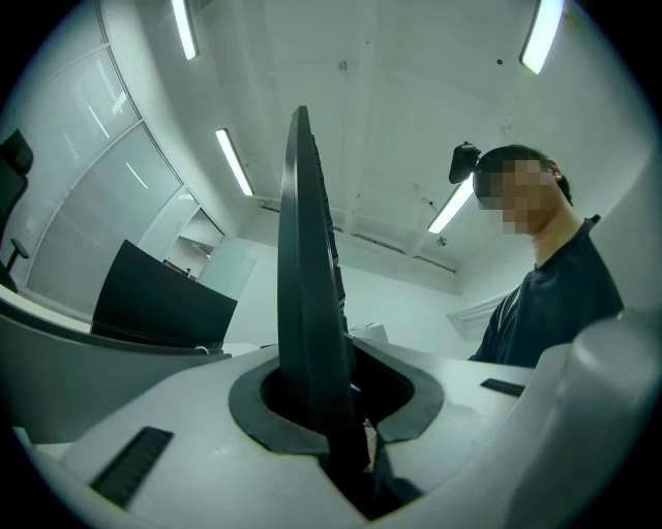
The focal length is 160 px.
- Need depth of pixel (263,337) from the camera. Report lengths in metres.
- Its depth is about 2.306 m.
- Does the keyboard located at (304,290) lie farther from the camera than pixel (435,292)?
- nope
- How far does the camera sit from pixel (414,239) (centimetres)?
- 316.8 cm, roughly.
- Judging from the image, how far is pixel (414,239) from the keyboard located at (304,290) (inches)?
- That's roughly 143.7 in.
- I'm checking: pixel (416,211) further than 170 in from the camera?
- nope
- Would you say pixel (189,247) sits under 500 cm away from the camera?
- yep
